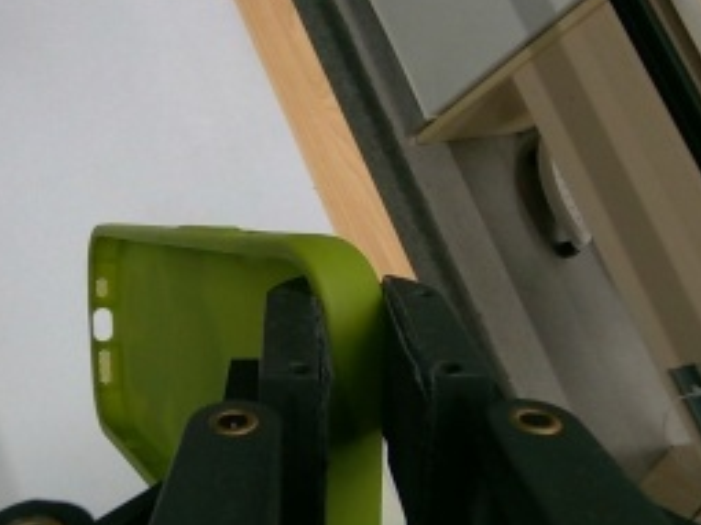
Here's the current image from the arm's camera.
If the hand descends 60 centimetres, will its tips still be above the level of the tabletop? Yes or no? No.
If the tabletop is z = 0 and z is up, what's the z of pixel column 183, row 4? 0.0 centimetres.
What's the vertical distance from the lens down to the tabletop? 36.1 centimetres.
